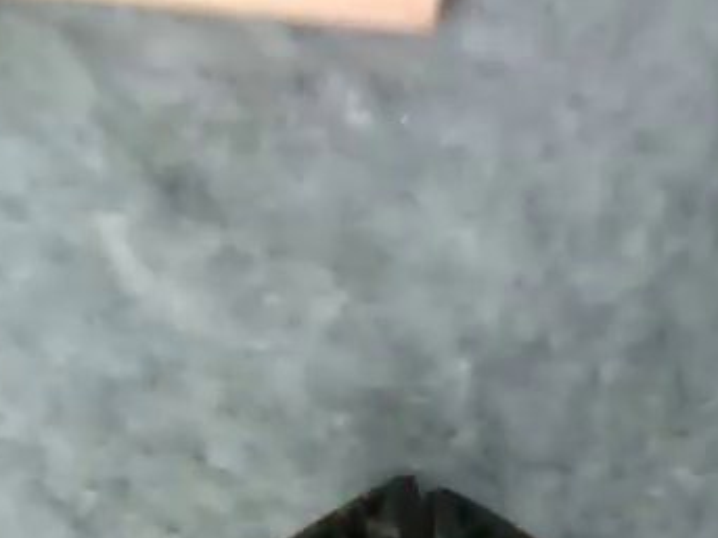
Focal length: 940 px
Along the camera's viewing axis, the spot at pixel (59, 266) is 12 centimeters out.
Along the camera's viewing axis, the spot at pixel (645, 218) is 11 centimeters out.
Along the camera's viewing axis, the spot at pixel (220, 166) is 12 centimeters out.
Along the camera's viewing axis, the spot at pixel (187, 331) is 12 centimeters out.
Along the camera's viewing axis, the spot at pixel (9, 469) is 12 centimeters out.
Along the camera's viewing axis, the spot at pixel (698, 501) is 12 centimeters out.
